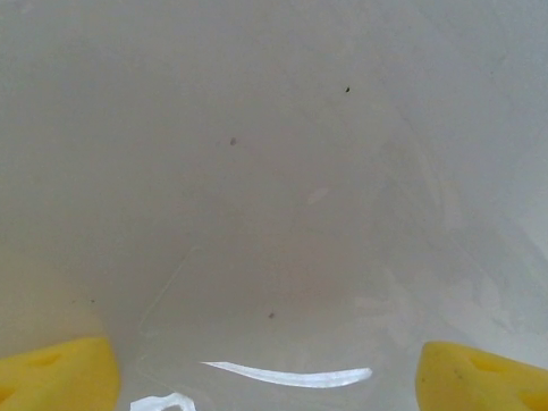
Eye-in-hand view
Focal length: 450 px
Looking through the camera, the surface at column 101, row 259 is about 3 inches away.
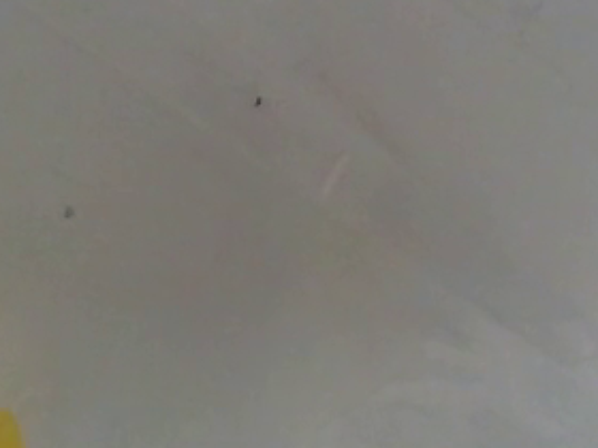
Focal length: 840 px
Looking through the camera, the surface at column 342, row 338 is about 5 inches away.
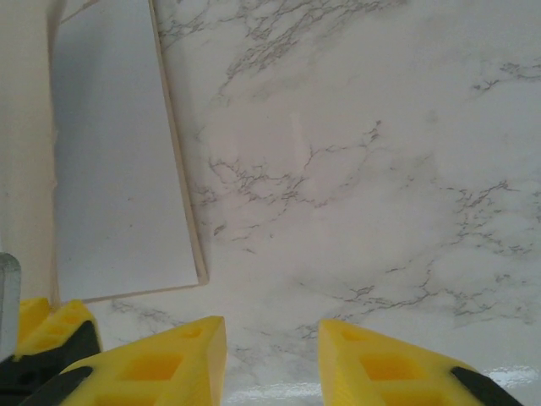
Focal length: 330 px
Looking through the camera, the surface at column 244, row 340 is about 11 inches away.
